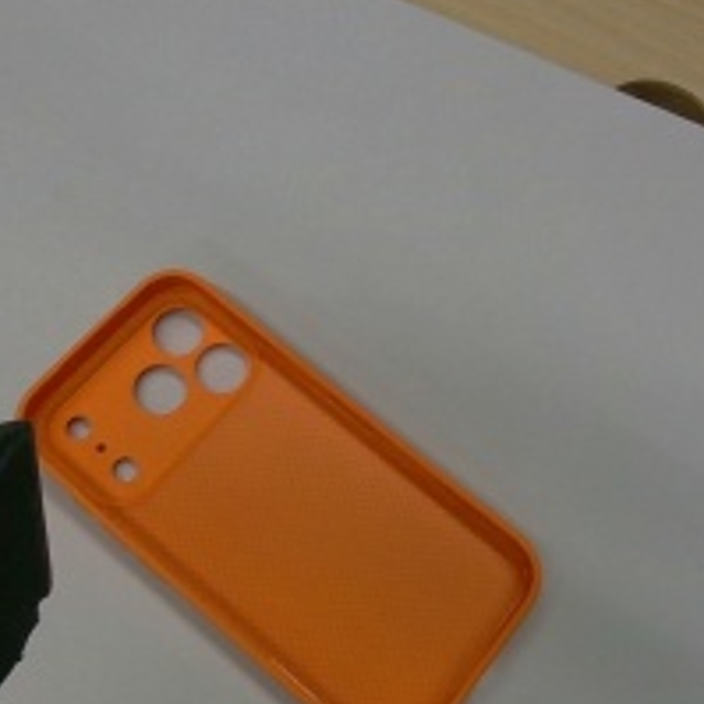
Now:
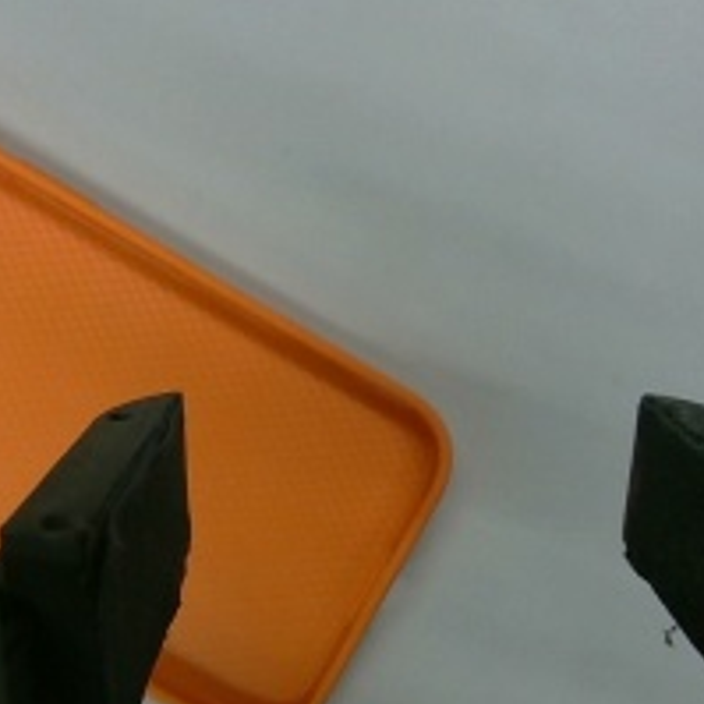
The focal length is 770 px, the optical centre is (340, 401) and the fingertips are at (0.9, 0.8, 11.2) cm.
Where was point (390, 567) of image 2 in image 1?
[487, 656]
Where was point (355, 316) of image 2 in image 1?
[482, 480]
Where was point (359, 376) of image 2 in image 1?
[482, 517]
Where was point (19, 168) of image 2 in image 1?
[283, 350]
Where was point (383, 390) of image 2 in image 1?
[498, 529]
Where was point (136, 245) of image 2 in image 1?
[348, 412]
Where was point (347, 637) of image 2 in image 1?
[451, 700]
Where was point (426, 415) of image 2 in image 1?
[526, 549]
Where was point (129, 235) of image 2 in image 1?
[346, 404]
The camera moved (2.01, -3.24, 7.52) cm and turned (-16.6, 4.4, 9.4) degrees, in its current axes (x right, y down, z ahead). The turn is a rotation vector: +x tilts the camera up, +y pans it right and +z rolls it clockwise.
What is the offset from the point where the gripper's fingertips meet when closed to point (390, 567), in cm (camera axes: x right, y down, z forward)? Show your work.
Same point in image 1: (487, 656)
Lens distortion: small
Corrected for the turn = (487, 656) rotated by (16.6, -4.4, -9.4) degrees = (441, 403)
Parallax in y = 403 - 567 = -164 px
Pixels from centre = 403 - 401 = 2 px
Depth = (focal length * move down - pixels from centre * move ahead) / parallax = (770 * (-3.24) - 2 * 7.52) / (-164) = (-2494.8 - 15.04) / (-164) = -2509.84 / (-164) = 15.3 cm
Right of the camera = (x - centre x) * depth / focal length = (390 - 340) * 15.3 / 770 = 1.0 cm
Down from the camera = (y - centre y) * depth / focal length = (567 - 401) * 15.3 / 770 = 3.3 cm
Offset = (right, down, depth) - fingertips = (1.0, 3.3, 15.3) - (0.9, 0.8, 11.2) = (0.1, 2.5, 4.1) cm
Would the fingertips close on that exact spot? no
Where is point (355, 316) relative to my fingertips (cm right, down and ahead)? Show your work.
Same point in image 1: (482, 480)
Lens distortion: small
Corrected for the turn = (482, 480) rotated by (16.6, -4.4, -9.4) degrees = (416, 236)
Parallax in y = 236 - 316 = -80 px
Pixels from centre = 236 - 401 = -165 px
Depth = (focal length * move down - pixels from centre * move ahead) / parallax = (770 * (-3.24) - (-165) * 7.52) / (-80) = (-2494.8 - (-1240.8)) / (-80) = -1254 / (-80) = 15.7 cm
Right of the camera = (x - centre x) * depth / focal length = (355 - 340) * 15.7 / 770 = 0.3 cm
Down from the camera = (y - centre y) * depth / focal length = (316 - 401) * 15.7 / 770 = -1.7 cm
Offset = (right, down, depth) - fingertips = (0.3, -1.7, 15.7) - (0.9, 0.8, 11.2) = (-0.6, -2.5, 4.5) cm
Would the fingertips close on that exact spot? no
